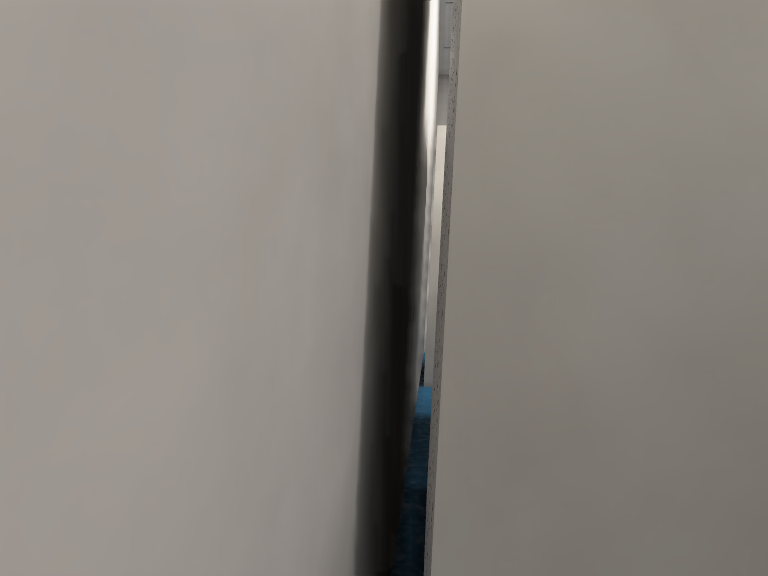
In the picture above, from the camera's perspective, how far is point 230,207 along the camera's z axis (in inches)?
7.67

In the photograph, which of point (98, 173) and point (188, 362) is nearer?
point (98, 173)

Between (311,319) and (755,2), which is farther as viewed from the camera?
(755,2)

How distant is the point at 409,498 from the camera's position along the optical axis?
1.954m

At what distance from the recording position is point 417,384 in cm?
344.3

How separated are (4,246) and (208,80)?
103mm

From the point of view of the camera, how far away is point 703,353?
538 millimetres

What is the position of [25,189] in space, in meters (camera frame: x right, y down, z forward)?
(-0.075, -0.020, 0.098)

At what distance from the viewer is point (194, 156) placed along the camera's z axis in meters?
0.164

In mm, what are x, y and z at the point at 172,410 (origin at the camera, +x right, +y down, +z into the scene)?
(-71, 41, 159)

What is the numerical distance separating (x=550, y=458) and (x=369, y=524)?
0.362 m

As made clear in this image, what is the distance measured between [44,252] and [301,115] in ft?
0.680

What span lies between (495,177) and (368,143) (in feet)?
0.508

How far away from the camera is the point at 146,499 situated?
147 mm

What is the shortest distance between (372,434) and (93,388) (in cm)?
66.5

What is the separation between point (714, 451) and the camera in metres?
0.539

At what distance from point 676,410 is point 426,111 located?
81.00 inches

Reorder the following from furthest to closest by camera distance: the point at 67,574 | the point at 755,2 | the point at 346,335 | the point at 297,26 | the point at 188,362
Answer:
the point at 755,2 > the point at 346,335 > the point at 297,26 > the point at 188,362 > the point at 67,574

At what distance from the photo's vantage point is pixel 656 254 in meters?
0.540

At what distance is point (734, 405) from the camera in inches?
21.09

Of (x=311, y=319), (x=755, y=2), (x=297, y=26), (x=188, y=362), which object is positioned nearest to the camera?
(x=188, y=362)

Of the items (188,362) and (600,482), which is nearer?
(188,362)

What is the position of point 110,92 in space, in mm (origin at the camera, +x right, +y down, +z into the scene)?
(-70, -50, 121)
